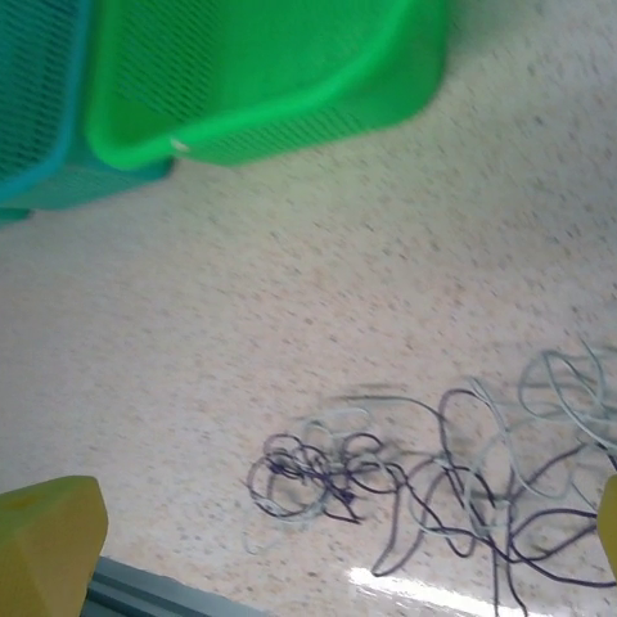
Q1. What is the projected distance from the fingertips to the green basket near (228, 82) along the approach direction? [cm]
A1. 38.7

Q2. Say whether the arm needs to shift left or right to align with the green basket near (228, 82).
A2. left

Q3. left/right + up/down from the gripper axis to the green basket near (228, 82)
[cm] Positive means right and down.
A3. [-9.8, -6.0]

